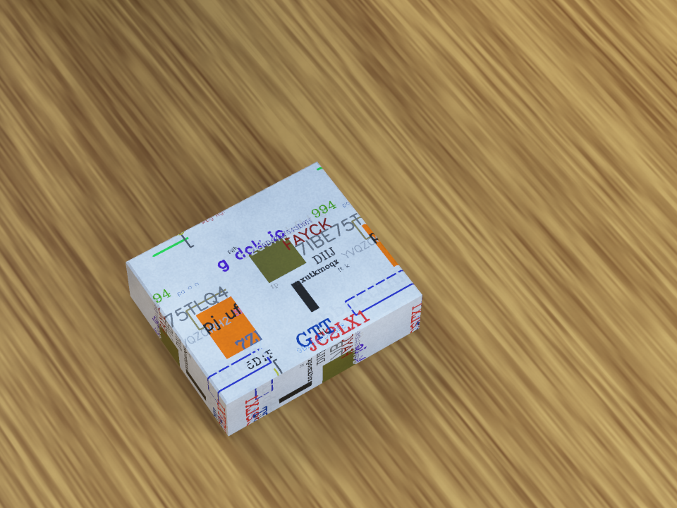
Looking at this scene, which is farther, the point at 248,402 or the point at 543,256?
the point at 543,256

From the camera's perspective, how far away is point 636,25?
84.8 cm

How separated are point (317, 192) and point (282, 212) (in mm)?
16

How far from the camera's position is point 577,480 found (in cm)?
73.2

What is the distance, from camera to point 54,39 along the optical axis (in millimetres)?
839

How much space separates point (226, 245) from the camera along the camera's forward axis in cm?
75.4

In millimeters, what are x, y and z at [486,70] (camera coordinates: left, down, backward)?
(-62, -77, -834)

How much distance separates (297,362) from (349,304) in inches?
1.23

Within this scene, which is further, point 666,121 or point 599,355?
point 666,121

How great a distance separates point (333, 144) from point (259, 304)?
10.0cm

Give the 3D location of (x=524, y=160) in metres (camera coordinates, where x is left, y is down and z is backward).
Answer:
(-0.075, -0.038, -0.809)

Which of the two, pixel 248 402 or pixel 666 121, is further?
pixel 666 121

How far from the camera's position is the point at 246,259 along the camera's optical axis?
751 mm

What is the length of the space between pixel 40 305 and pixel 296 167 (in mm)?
118

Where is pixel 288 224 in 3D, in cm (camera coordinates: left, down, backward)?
(1.9, -1.1, -75.9)

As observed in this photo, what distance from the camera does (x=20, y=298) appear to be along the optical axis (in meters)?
0.771

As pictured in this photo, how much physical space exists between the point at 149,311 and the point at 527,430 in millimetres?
149

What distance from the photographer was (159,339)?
2.498ft

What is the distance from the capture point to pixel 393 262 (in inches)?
29.57

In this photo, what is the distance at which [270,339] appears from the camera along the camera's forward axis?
28.83 inches

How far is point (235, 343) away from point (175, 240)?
0.051m
